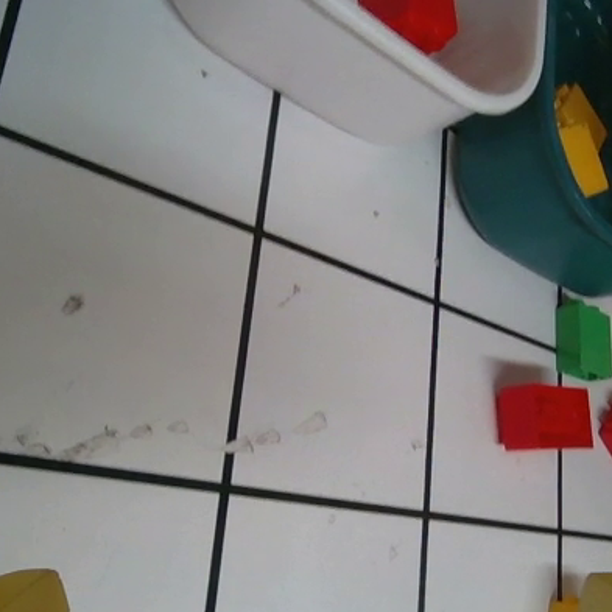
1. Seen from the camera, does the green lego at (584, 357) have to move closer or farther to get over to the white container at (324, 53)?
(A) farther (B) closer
B
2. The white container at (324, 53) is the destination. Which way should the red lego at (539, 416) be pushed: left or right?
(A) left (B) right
A
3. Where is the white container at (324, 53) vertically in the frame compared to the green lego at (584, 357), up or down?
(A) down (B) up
B
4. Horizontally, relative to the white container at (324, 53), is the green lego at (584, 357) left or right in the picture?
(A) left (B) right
B
